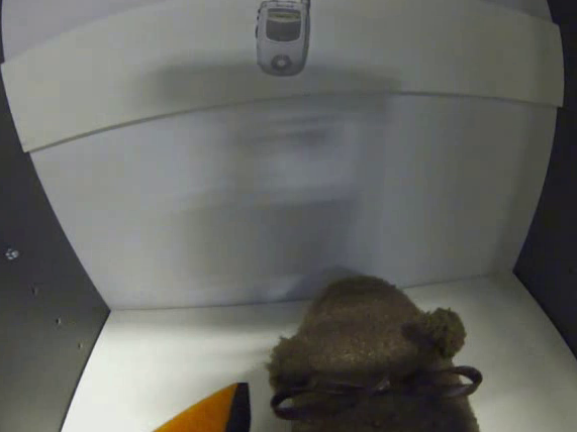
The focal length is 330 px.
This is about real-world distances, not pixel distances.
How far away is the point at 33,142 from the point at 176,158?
97mm

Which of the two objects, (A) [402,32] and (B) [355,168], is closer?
(A) [402,32]

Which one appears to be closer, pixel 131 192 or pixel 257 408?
pixel 257 408

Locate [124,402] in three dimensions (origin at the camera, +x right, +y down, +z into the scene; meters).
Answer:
(-0.099, 0.126, 0.151)

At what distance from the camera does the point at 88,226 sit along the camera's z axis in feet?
0.626

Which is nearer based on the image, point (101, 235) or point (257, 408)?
point (257, 408)

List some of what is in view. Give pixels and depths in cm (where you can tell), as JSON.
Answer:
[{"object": "small flip phone", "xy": [282, 37], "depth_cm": 14.0}, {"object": "fuzzy brown shoe", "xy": [366, 346]}, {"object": "cabinet floor", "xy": [159, 365], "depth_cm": 17.9}, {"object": "white shelf", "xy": [108, 88], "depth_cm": 14.5}]

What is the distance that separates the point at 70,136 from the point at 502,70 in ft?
0.832

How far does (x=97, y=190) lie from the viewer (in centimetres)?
17.7

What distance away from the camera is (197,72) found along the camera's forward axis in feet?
0.481

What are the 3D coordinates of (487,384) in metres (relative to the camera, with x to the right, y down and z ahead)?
(0.117, 0.107, 0.142)

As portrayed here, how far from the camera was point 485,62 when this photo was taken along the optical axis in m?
0.145

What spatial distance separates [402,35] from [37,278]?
26.0cm

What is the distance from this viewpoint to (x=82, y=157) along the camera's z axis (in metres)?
0.165

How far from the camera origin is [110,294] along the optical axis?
0.742ft

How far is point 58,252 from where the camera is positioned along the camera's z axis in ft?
0.604

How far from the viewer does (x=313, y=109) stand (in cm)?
16.2

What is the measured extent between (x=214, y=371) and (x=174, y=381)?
0.087ft
